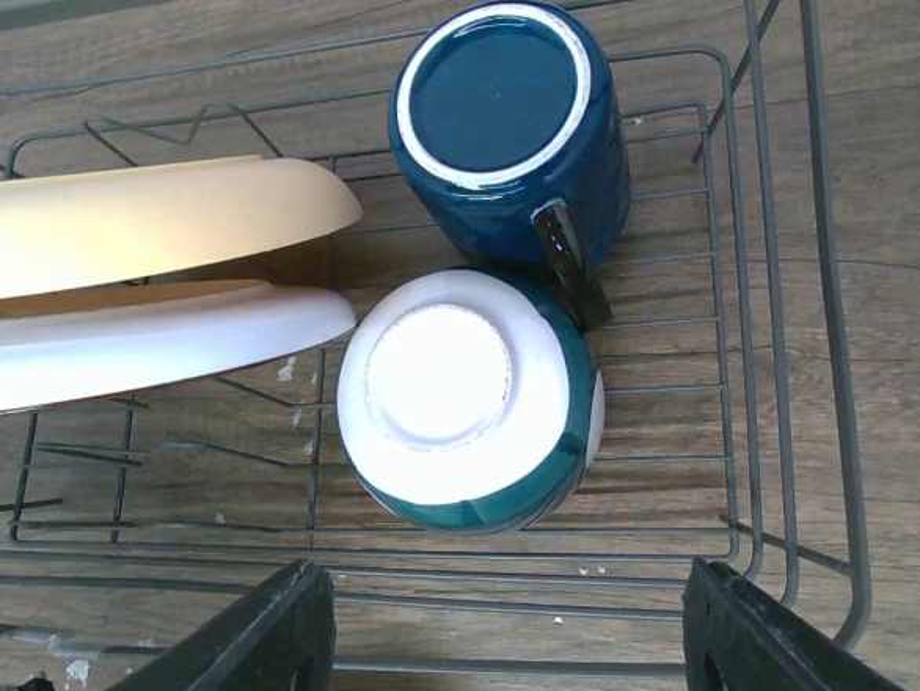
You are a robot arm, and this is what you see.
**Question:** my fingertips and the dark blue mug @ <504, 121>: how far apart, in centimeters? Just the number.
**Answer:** 16.8

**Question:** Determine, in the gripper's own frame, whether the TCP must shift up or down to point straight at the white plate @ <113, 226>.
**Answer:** up

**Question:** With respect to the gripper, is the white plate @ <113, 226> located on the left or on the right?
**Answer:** left

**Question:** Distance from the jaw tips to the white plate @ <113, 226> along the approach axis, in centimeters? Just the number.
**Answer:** 10.9

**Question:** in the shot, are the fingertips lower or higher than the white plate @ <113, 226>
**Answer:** lower

